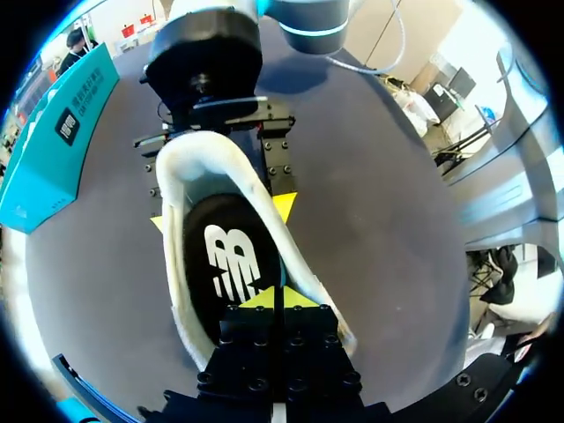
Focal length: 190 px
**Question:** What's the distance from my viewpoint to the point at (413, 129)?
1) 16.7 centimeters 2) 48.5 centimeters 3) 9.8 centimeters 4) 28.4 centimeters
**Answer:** 4

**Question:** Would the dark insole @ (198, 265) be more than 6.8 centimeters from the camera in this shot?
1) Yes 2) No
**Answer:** 1

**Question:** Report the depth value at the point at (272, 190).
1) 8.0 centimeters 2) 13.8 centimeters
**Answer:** 2

